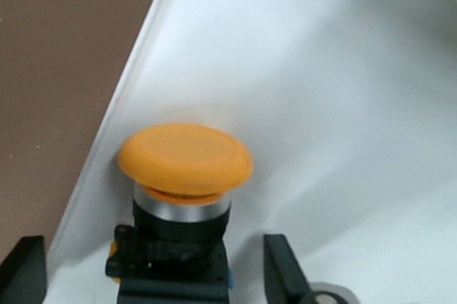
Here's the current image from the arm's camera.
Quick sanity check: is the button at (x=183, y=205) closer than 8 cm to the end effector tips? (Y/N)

Y.

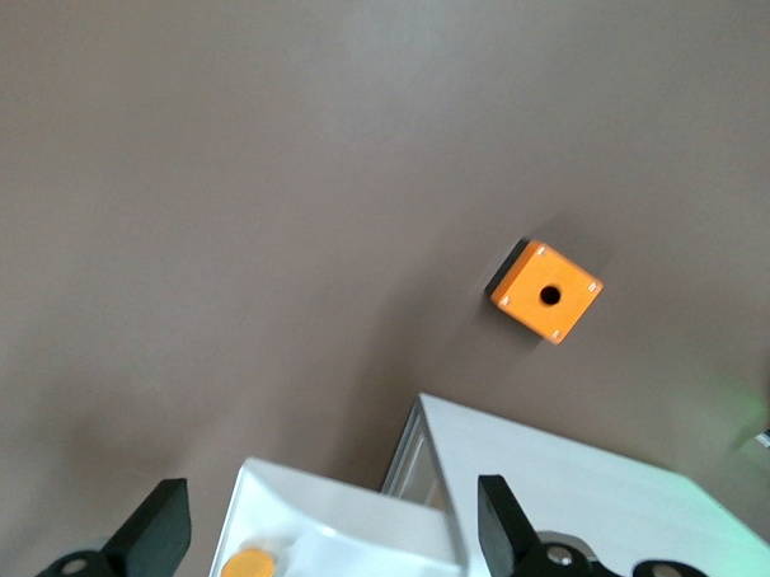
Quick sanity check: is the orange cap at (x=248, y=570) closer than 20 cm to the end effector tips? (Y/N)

N.

